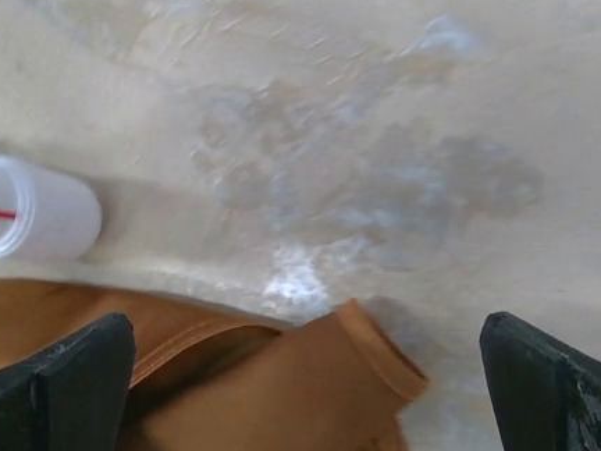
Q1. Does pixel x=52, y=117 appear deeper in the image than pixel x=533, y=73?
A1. yep

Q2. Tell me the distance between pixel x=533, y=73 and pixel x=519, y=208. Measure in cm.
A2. ~4.6 centimetres

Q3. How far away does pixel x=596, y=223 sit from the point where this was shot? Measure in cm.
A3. ~19.5 centimetres

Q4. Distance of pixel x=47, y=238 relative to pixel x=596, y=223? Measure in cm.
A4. ~18.1 centimetres

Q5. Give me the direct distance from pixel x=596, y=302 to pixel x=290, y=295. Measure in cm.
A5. ~10.3 centimetres

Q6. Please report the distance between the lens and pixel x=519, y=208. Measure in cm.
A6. ~20.1 centimetres

